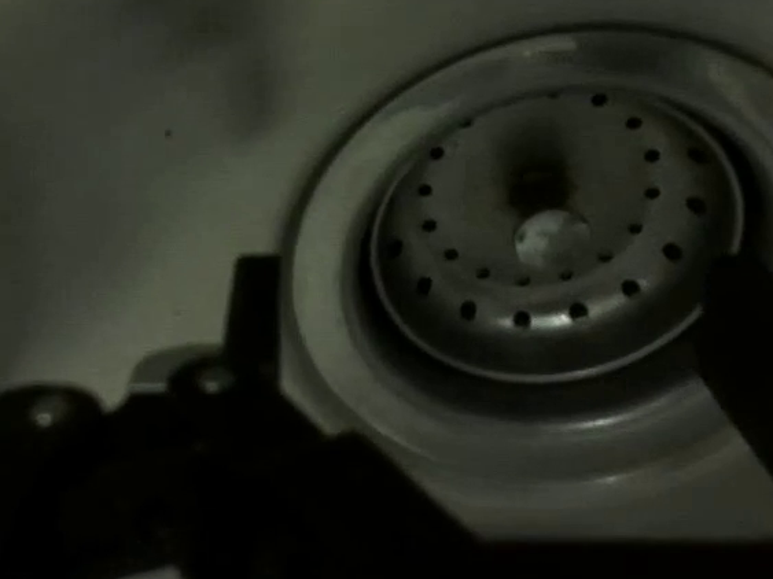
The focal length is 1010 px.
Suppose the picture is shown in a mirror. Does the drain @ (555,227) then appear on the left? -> yes
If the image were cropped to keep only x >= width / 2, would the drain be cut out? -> no
